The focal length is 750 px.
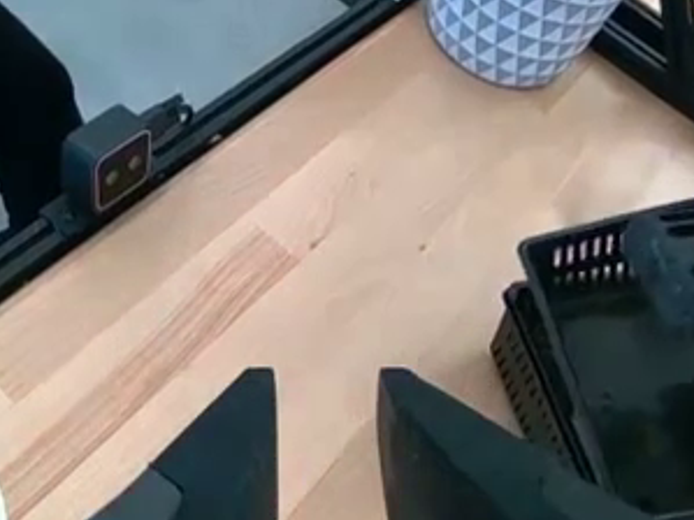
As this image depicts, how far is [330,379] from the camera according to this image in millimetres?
435

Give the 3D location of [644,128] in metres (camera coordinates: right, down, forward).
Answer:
(0.242, -0.108, 0.648)

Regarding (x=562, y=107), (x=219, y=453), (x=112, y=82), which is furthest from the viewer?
(x=112, y=82)

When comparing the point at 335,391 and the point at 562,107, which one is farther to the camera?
the point at 562,107

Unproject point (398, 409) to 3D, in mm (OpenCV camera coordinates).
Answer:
(6, 19, 98)

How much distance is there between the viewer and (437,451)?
8.3 cm

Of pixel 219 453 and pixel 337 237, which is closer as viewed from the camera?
pixel 219 453

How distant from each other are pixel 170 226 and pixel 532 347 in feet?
0.739

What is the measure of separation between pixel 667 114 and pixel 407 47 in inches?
9.15

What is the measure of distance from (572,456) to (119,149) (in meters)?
0.294

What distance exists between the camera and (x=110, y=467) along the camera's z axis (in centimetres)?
36.8

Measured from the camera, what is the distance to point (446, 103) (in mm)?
596

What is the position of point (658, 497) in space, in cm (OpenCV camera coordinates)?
(14.9, 11.5, 37.5)

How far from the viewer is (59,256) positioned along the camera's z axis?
16.87 inches

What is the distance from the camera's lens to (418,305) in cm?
48.3

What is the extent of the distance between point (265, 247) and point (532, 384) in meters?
0.178

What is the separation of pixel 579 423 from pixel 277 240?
0.208 metres

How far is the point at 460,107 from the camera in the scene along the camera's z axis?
0.597 metres

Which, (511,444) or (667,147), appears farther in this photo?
(667,147)

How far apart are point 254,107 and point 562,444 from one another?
301mm

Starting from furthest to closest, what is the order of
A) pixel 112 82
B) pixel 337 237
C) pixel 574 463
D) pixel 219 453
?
1. pixel 112 82
2. pixel 337 237
3. pixel 574 463
4. pixel 219 453

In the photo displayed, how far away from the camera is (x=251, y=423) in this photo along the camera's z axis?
84 mm

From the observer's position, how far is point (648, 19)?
68.6cm
